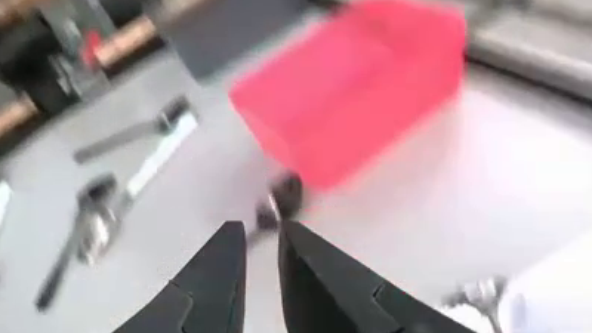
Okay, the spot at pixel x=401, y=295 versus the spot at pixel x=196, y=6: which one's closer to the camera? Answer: The spot at pixel x=401, y=295.
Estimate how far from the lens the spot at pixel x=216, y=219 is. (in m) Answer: Around 0.383 m.
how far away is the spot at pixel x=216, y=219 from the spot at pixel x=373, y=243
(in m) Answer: Around 0.126 m.
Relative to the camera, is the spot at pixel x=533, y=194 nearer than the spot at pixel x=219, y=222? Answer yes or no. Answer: Yes.
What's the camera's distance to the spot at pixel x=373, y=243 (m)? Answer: Around 0.332 m.
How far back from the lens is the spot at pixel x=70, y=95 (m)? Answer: Around 0.581 m.
